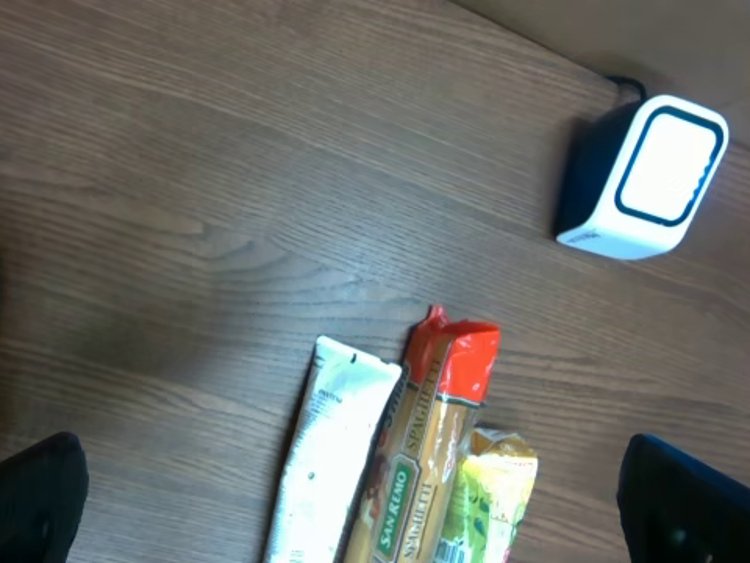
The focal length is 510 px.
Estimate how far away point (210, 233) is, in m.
0.392
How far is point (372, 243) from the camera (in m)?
0.422
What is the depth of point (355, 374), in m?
0.380
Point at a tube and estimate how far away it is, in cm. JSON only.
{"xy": [350, 377], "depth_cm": 38.0}
